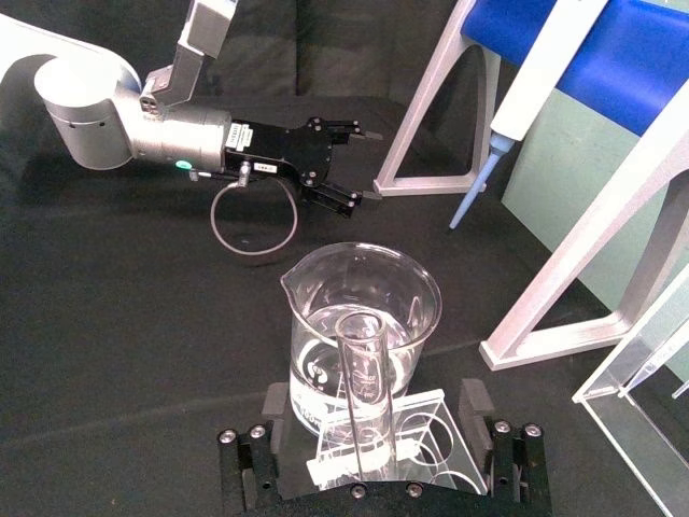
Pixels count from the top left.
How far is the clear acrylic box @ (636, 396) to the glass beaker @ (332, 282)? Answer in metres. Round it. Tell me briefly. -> Roughly 0.29 m in a straight line.
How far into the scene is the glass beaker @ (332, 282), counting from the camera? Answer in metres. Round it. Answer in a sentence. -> I'd say 0.30 m.
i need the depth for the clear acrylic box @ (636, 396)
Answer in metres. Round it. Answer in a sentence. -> I'd say 0.36 m.
